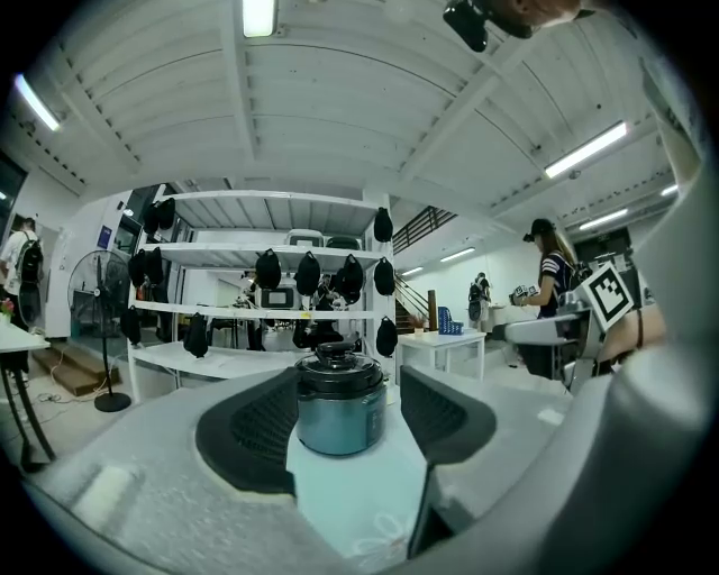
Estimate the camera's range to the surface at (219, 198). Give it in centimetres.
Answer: About 99.4 cm from the camera.
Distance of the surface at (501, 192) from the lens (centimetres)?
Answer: 215.9 cm.
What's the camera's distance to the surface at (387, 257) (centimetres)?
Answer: The surface at (387, 257) sits about 122.0 cm away.
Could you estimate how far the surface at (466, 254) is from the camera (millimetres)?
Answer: Somewhere near 4330 mm.
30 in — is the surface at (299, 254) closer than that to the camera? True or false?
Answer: False
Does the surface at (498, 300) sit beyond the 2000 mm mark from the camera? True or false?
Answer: True
